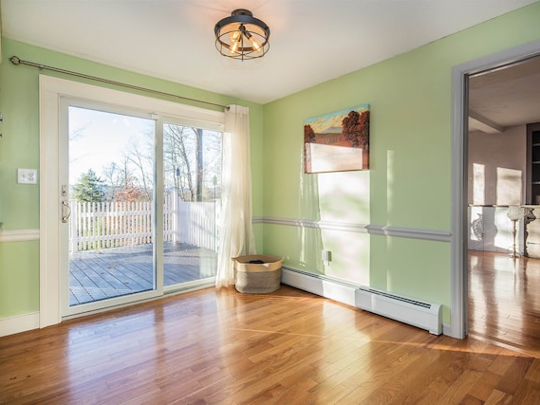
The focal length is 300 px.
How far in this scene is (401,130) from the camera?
106 inches

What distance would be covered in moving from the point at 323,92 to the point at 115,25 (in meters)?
2.07

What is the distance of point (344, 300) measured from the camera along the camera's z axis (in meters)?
3.09

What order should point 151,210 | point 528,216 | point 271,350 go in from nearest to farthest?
point 271,350 → point 151,210 → point 528,216

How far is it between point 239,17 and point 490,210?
5996 mm

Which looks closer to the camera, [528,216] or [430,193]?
[430,193]

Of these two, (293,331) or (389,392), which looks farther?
(293,331)

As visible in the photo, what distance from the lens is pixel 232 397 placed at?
166cm

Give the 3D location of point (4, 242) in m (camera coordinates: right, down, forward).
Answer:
(-2.12, 0.32, 2.43)

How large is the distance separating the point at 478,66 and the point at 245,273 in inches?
111

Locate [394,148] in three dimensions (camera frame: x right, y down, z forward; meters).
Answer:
(1.12, -0.49, 2.73)

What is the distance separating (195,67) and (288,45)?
99cm

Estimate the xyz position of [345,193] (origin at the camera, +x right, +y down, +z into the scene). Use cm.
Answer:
(79, -9, 317)

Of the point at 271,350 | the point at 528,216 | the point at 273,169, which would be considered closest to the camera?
the point at 271,350

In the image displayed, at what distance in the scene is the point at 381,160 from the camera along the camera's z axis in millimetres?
2846

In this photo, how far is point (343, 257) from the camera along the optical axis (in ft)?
10.5

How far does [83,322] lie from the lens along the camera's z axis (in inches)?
104

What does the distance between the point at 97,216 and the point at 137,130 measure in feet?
3.12

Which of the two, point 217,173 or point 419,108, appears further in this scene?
point 217,173

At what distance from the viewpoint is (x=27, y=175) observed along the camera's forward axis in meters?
2.52

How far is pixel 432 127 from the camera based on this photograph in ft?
8.12

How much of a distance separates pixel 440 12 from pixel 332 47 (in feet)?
2.64

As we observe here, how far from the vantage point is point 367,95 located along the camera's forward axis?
9.68ft
